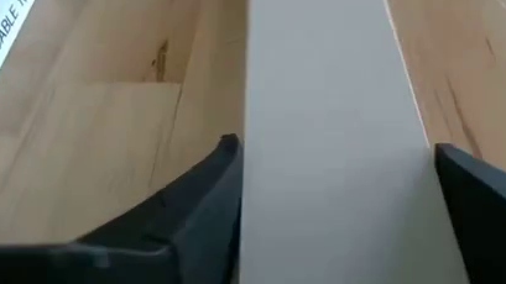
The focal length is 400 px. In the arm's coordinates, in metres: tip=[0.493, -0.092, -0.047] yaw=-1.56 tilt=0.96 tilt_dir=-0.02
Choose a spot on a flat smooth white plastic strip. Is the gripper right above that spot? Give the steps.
Flat smooth white plastic strip: pixel (323, 82)
Where the gripper would land: (343, 162)
Offset right in the image ~ -0.006 m
Offset up in the image ~ 0.022 m
Image right, in the arm's axes = (cos(yaw), sin(yaw)) = (cos(-1.56), sin(-1.56)) = (0.011, -1.000)
Image up, in the arm's axes = (-sin(yaw), cos(yaw)) = (1.000, 0.011)
Move = offset right * image right + offset up * image up = -0.006 * (0.011, -1.000) + 0.022 * (1.000, 0.011) = (0.022, 0.006) m
Target = tip + move = (0.493, -0.092) + (0.022, 0.006) = (0.515, -0.086) m
Distance to move = sqrt(0.022**2 + 0.006**2) = 0.023 m
Lined up (within 0.02 m)? 0.023 >= 0.02, so no
